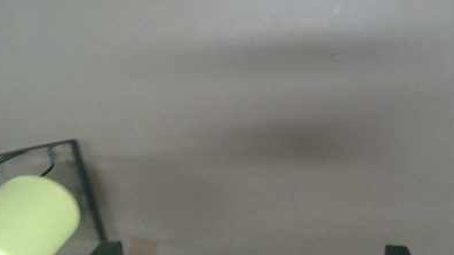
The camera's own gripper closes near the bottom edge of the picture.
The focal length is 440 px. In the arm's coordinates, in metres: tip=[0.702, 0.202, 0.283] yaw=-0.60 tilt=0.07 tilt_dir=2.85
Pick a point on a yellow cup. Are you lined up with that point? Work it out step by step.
Yellow cup: at (10, 238)
Going straight down, the gripper lands at: (294, 113)
Error right in the image ≈ -0.209 m
Error up in the image ≈ -0.070 m
Image right, in the arm's axes = (cos(yaw), sin(yaw)) = (cos(-0.60), sin(-0.60)) = (0.825, -0.565)
Image up, in the arm's axes = (-sin(yaw), cos(yaw)) = (0.565, 0.825)
Move = error right × image right + error up × image up = -0.209 × (0.825, -0.565) + (-0.070) × (0.565, 0.825) = (-0.212, 0.060) m
New position = tip + move = (0.702, 0.202) + (-0.212, 0.060) = (0.490, 0.262) m
Length of the move = √((-0.212)² + 0.060²) = 0.220 m
Lined up (within 0.02 m)? 0.220 ≥ 0.02, so no
